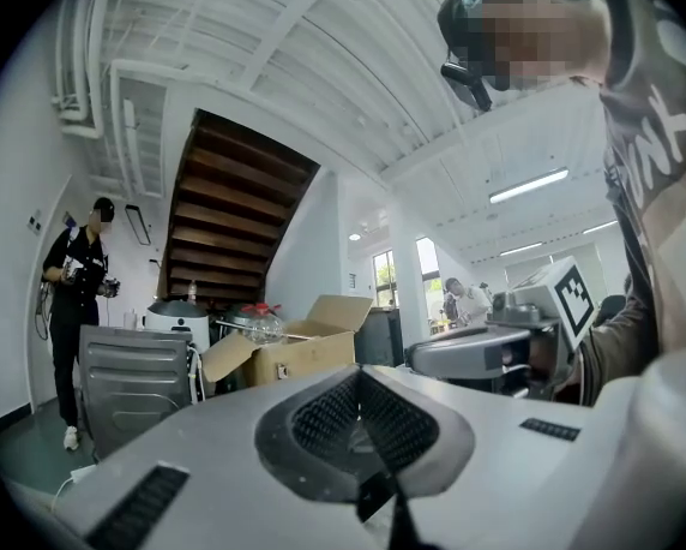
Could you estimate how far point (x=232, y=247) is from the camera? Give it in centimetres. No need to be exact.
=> 198 centimeters.
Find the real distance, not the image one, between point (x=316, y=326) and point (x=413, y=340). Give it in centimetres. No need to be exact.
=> 110 centimeters.
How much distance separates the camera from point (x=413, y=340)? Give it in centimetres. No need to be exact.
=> 179 centimeters.
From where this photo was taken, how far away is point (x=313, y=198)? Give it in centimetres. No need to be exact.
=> 199 centimeters.
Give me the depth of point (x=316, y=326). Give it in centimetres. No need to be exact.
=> 134 centimeters.
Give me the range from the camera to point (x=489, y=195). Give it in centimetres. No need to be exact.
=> 188 centimeters.
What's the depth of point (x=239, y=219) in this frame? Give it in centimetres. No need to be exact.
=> 186 centimeters.
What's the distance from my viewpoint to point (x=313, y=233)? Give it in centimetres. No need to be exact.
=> 187 centimeters.
